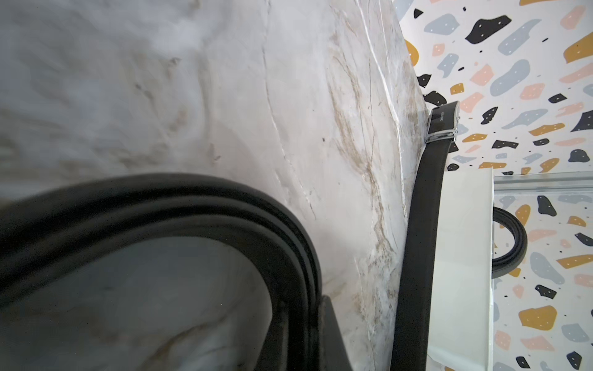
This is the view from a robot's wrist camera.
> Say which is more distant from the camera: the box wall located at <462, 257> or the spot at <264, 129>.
box wall located at <462, 257>
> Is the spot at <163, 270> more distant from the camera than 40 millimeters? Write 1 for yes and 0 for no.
1
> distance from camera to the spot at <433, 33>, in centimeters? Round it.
30
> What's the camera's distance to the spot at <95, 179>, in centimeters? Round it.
6
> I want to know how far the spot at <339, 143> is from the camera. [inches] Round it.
6
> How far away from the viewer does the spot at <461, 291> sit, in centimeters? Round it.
29
